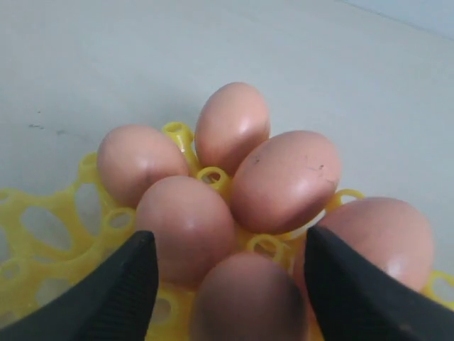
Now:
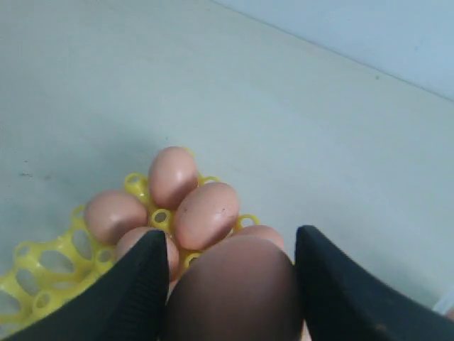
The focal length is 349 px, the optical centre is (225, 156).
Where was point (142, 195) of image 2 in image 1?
[184, 151]
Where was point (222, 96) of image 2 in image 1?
[294, 69]
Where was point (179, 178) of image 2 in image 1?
[243, 127]
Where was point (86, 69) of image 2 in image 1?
[132, 30]
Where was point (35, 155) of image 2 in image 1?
[54, 106]
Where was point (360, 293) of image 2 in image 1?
on the gripper
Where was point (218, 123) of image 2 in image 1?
[288, 95]
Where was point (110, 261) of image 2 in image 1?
[124, 229]
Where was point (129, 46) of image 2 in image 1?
[185, 14]
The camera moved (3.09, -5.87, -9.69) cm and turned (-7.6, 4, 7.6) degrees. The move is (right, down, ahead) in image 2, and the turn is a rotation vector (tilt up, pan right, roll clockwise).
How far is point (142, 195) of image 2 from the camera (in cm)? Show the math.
Same point in image 1: (184, 151)
Lens distortion: small
Corrected for the turn = (184, 151) rotated by (7.6, -4, -7.6) degrees = (155, 111)
Shift in y = 111 - 195 = -84 px
Pixels from centre = 111 - 156 = -45 px
Depth = (focal length * move down - pixels from centre * move ahead) / shift = (349 * (-5.87) - (-45) * (-9.69)) / (-84) = (-2048.63 - 436.05) / (-84) = -2484.68 / (-84) = 29.6 cm
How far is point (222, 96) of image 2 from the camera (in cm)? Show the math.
Same point in image 1: (294, 69)
Lens distortion: small
Corrected for the turn = (294, 69) rotated by (7.6, -4, -7.6) degrees = (256, 12)
Shift in y = 12 - 96 = -84 px
Pixels from centre = 12 - 156 = -144 px
Depth = (focal length * move down - pixels from centre * move ahead) / shift = (349 * (-5.87) - (-144) * (-9.69)) / (-84) = (-2048.63 - 1395.36) / (-84) = -3443.99 / (-84) = 41.0 cm
